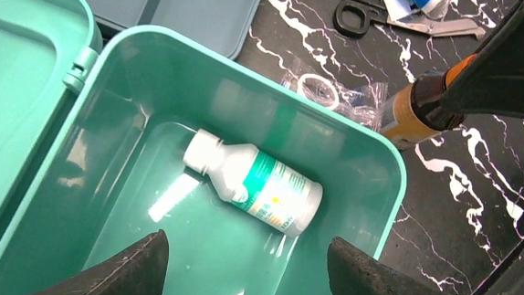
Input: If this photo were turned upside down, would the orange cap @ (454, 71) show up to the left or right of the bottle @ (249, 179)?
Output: Left.
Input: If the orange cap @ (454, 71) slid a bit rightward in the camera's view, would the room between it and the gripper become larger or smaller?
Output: Larger.
